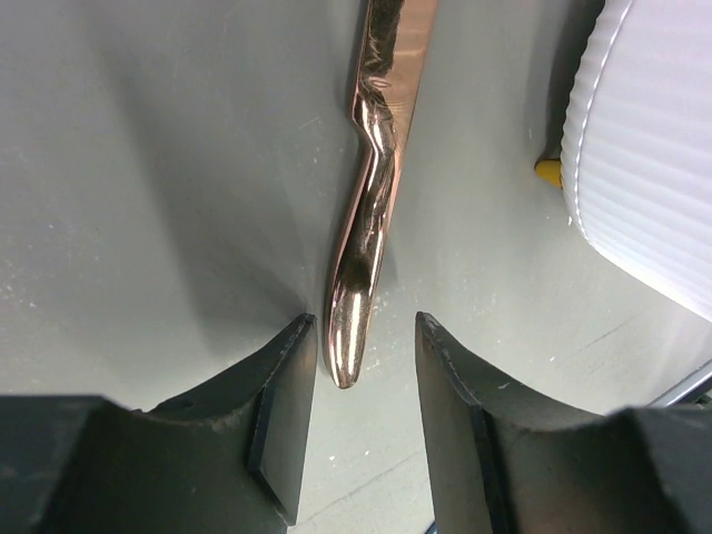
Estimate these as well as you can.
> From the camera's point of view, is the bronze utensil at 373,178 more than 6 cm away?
Yep
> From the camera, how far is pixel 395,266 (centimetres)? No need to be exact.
It's 16 cm away.
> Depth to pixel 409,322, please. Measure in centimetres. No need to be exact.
18 cm or so.
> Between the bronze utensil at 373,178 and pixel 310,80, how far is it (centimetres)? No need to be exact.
They're about 3 cm apart.
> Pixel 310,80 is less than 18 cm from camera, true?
Yep
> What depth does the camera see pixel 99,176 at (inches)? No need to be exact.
I'd say 4 in.
